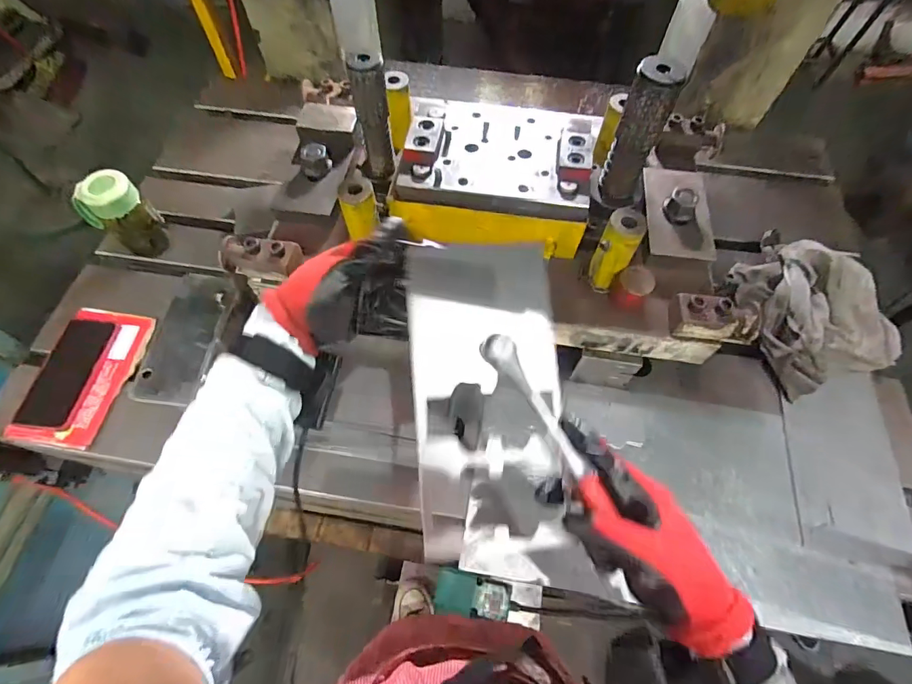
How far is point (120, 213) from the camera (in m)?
0.65
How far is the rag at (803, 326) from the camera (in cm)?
65.1
